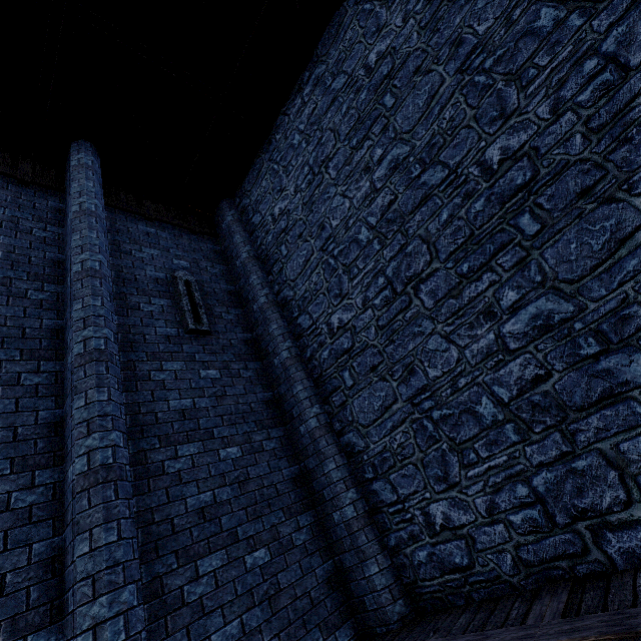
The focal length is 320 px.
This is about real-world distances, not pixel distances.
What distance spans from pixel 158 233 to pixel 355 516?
7248 mm

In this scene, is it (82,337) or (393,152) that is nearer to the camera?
(82,337)

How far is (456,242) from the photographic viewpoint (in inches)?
180

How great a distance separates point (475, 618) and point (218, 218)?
9560 mm

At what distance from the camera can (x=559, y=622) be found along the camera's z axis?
2746mm

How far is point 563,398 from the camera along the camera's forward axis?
140 inches

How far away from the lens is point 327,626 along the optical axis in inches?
175

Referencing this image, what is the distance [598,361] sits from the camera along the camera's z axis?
133 inches

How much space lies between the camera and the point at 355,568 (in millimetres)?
4844

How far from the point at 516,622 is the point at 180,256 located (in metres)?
8.18

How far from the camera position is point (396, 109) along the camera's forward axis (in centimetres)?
553

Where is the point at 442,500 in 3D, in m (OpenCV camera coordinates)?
(1.66, 2.45, 4.37)

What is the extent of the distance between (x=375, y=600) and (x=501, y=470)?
105 inches

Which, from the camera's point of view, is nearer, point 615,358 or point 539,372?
point 615,358

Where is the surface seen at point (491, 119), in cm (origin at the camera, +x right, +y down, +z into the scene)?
(234, -275, 438)

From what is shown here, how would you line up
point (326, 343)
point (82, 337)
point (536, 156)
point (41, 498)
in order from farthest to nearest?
point (326, 343)
point (82, 337)
point (536, 156)
point (41, 498)

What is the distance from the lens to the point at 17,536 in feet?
10.8

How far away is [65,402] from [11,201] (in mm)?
4220

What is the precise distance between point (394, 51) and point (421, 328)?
16.3 feet

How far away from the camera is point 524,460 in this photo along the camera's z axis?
3.75m

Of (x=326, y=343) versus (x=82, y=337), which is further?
(x=326, y=343)

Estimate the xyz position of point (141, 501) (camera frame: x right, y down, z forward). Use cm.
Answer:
(-228, 231, 409)

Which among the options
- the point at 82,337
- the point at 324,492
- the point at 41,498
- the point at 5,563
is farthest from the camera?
the point at 324,492
